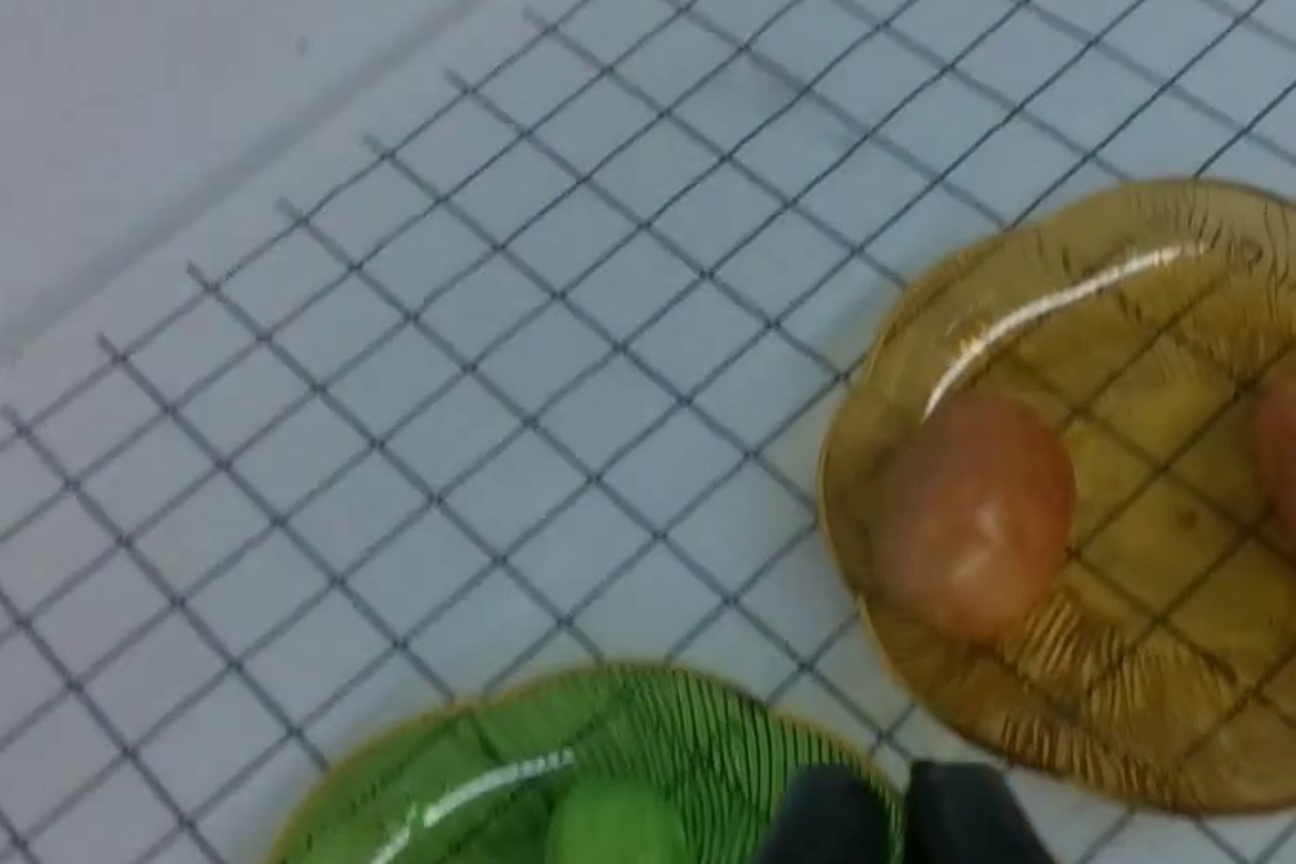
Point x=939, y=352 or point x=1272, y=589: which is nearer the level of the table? point x=1272, y=589
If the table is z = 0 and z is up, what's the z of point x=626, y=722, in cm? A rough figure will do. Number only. 3
